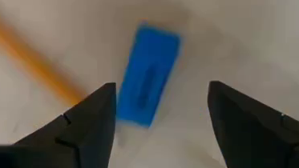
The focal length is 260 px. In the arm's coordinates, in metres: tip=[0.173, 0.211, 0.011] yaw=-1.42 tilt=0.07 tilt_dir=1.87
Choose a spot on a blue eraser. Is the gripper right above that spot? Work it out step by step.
Blue eraser: pixel (149, 72)
Where the gripper would land: (161, 67)
Gap right in the image ≈ -0.006 m
Gap up in the image ≈ -0.003 m
Image right, in the arm's axes = (cos(yaw), sin(yaw)) = (cos(-1.42), sin(-1.42)) = (0.150, -0.989)
Image up, in the arm's axes = (-sin(yaw), cos(yaw)) = (0.989, 0.150)
Move = gap right · image right + gap up · image up = -0.006 · (0.150, -0.989) + (-0.003) · (0.989, 0.150) = (-0.004, 0.005) m
New position = tip + move = (0.173, 0.211) + (-0.004, 0.005) = (0.169, 0.216) m
Length of the move = √((-0.004)² + 0.005²) = 0.006 m
Lined up (within 0.02 m)? 0.006 < 0.02, so yes
